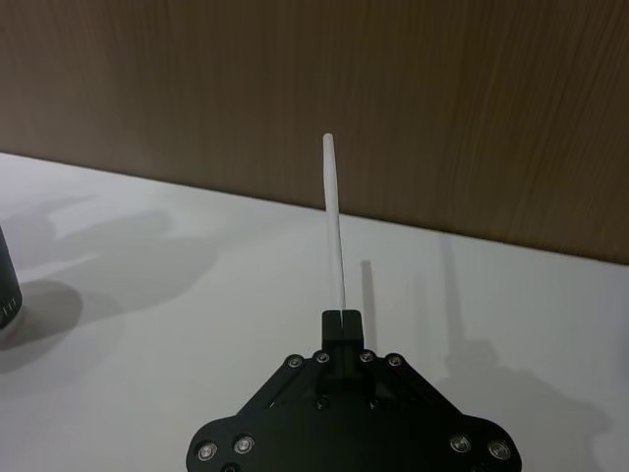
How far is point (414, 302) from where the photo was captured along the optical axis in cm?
31.4

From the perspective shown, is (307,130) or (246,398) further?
(307,130)

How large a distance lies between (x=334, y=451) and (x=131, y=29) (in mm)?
422

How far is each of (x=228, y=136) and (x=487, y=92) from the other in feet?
0.828

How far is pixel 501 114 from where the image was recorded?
0.321 metres

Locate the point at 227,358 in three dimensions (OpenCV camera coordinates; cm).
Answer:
(-5.9, 8.1, 25.7)

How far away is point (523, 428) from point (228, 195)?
0.348 meters

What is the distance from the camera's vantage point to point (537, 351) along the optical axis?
28.0cm

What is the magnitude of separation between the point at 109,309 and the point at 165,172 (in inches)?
8.53

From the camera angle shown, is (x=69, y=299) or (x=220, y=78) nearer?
(x=69, y=299)

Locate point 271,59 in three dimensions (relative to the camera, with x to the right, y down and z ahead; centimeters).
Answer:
(-4.1, -16.2, 35.3)

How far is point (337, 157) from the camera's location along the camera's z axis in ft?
1.263

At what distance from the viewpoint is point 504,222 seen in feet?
1.217

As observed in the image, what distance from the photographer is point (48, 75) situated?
0.429 m

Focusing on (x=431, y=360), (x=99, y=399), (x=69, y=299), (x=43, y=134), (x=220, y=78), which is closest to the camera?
(x=99, y=399)

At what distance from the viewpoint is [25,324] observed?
0.883 ft

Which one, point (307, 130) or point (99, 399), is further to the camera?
point (307, 130)

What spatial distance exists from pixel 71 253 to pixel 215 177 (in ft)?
0.546

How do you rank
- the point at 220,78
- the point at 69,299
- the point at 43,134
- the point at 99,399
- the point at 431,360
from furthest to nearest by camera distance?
the point at 43,134, the point at 220,78, the point at 69,299, the point at 431,360, the point at 99,399

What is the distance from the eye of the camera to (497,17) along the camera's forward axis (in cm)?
28.6

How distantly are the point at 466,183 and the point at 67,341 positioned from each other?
34.8cm

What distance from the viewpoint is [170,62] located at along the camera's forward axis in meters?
0.382

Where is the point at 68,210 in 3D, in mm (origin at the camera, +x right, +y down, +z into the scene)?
(-259, -26, 400)
